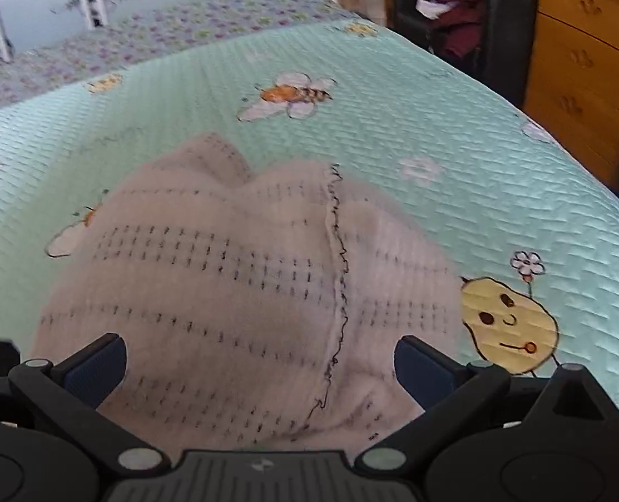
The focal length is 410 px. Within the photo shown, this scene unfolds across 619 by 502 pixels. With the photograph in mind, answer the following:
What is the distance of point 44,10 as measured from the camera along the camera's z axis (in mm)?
1747

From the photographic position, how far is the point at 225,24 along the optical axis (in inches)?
40.00

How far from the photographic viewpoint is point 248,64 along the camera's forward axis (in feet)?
2.381

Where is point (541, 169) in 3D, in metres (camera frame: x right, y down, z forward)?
(0.259, -0.088, 0.402)

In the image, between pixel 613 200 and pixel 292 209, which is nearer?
pixel 292 209

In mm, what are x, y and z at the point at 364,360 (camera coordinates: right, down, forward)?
(32, 61, 226)

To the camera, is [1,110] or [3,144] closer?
[3,144]

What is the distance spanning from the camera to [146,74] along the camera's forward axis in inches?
29.93

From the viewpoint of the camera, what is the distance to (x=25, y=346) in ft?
0.941

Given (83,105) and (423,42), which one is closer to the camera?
(83,105)

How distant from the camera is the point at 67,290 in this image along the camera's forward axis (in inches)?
8.39

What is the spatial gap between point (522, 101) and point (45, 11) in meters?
2.475

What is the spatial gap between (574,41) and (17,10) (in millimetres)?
2697

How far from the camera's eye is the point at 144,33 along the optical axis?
3.538 ft

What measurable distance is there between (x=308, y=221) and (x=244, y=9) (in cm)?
116.6

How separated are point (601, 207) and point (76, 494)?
462mm

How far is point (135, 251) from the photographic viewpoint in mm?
220
